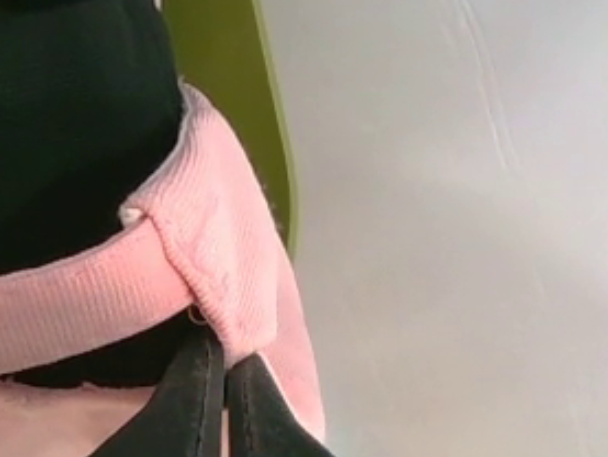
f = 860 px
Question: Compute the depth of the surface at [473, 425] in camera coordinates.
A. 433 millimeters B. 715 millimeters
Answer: B. 715 millimeters

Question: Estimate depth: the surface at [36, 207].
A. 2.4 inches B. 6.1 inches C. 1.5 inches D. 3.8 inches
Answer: B. 6.1 inches

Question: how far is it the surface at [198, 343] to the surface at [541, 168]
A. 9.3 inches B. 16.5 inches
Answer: B. 16.5 inches

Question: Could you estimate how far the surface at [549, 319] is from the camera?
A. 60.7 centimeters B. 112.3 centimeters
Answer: A. 60.7 centimeters

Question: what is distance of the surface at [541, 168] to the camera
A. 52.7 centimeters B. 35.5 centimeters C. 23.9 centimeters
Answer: A. 52.7 centimeters

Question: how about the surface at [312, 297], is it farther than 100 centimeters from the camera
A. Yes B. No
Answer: B. No

